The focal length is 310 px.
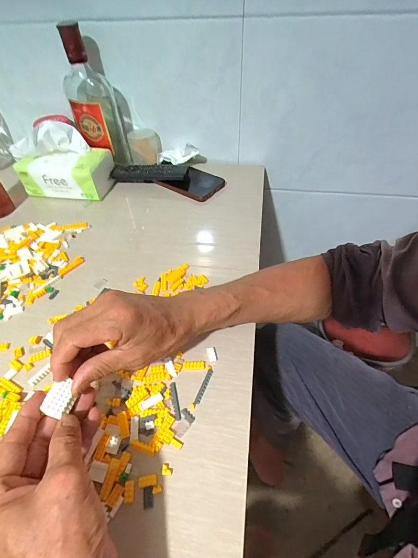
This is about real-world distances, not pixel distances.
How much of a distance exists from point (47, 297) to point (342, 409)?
46.4 centimetres

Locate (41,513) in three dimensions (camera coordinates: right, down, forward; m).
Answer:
(-0.105, 0.147, 0.195)

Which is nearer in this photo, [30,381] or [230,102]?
[30,381]

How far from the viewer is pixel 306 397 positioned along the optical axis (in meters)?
0.491

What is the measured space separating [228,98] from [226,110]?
0.102ft

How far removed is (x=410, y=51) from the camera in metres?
0.525

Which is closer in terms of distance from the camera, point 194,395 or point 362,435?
point 194,395

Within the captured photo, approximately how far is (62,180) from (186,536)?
55.7 centimetres

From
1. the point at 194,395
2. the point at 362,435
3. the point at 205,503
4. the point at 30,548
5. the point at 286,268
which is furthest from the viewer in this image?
the point at 362,435

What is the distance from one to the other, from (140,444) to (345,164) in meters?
0.634

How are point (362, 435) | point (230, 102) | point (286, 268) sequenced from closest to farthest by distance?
1. point (286, 268)
2. point (362, 435)
3. point (230, 102)

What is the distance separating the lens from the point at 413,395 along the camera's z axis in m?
0.476

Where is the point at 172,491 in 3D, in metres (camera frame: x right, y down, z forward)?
(-0.033, 0.187, 0.272)

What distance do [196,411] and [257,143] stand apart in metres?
0.544

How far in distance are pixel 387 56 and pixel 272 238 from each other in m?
0.392

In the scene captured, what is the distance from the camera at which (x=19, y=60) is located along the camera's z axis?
58.7 centimetres

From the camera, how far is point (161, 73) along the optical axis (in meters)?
0.620

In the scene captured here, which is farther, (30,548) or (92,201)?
(92,201)

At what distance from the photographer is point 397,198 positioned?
2.191ft

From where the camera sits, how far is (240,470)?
0.283m

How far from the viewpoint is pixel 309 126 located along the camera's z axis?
599 millimetres

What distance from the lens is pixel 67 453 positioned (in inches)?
8.84

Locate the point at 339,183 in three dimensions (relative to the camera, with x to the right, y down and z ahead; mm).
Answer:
(282, -206, 669)
